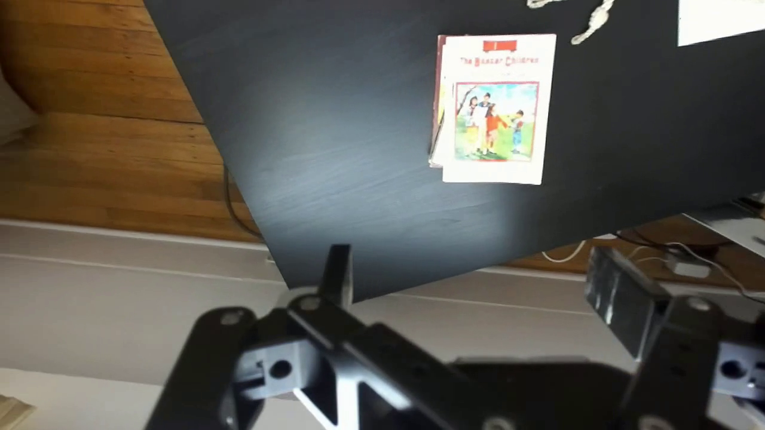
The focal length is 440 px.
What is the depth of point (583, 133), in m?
0.63
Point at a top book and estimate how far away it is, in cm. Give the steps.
Position in the image: (492, 67)
Endpoints: (486, 182), (496, 36)
Size in the image = sqrt((496 - 486)^2 + (182 - 36)^2) = 146 px
Physical size ≈ 19.6 cm
Depth = focal length * physical size / size in the image = 440 * 19.6 / 146 = 59.1 cm
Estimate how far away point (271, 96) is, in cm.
64.4
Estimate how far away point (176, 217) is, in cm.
128.1
